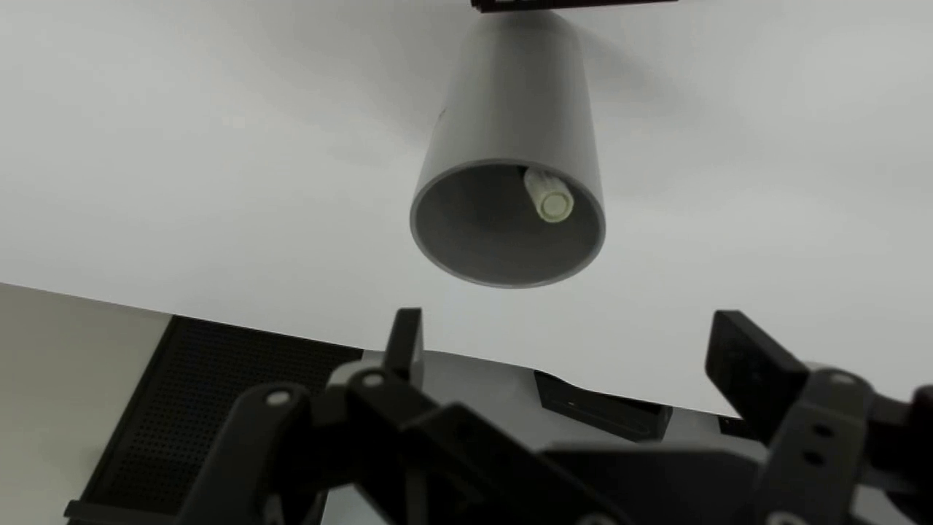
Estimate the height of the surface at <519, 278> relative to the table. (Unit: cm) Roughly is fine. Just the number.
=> 13
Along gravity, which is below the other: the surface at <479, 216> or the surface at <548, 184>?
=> surface at <479, 216>
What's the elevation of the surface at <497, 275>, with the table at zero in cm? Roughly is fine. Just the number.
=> 12
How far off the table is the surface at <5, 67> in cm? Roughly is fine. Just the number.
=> 0
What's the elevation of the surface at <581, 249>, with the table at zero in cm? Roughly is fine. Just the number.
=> 12
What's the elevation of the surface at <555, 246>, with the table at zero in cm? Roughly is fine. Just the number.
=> 12
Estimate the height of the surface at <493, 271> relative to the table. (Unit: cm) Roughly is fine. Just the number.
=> 12
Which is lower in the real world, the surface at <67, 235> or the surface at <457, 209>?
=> surface at <67, 235>
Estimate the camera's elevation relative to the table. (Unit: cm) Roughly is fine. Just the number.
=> 27
